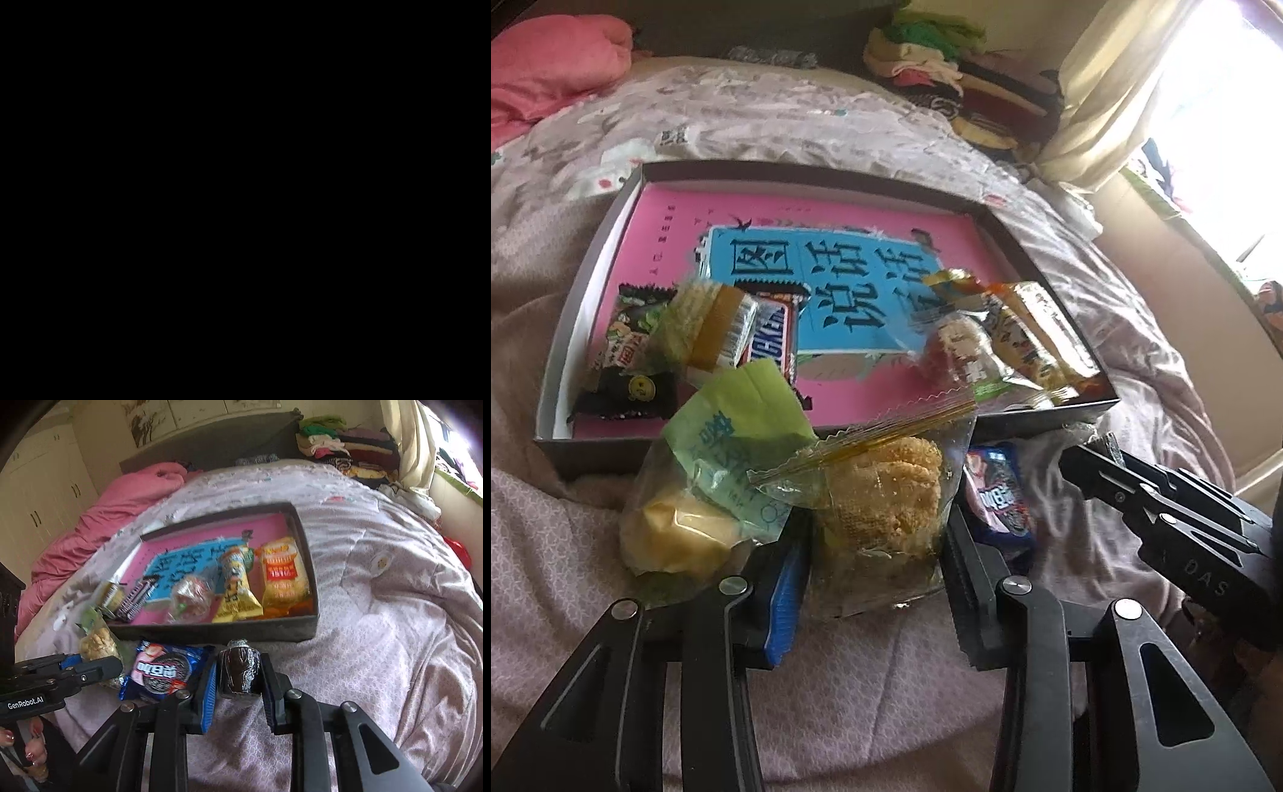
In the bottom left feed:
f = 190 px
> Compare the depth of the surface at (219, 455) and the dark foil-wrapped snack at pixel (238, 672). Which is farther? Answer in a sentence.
The farther one is the surface at (219, 455).
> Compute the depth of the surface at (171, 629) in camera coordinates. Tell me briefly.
Estimated at 0.140 m.
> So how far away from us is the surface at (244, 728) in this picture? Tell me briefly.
Around 0.107 m.
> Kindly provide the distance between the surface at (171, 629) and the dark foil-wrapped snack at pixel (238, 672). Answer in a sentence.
The distance is about 0.070 m.
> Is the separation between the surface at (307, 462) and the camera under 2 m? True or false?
True
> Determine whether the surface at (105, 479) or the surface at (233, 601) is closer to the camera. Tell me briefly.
The surface at (233, 601).
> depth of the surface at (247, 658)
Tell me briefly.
Maybe 0.103 m.
